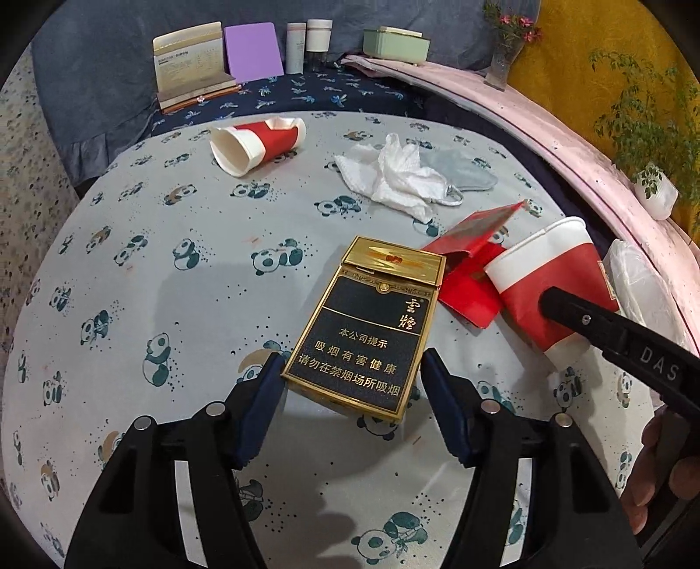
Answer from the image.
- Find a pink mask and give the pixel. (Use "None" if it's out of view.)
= None
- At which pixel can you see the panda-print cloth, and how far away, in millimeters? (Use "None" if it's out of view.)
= (153, 263), 164 mm
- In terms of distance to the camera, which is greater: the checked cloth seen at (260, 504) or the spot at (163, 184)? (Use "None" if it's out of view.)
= None
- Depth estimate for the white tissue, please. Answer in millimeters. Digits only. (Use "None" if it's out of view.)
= 205
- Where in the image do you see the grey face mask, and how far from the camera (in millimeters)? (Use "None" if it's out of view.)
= (464, 171), 268 mm
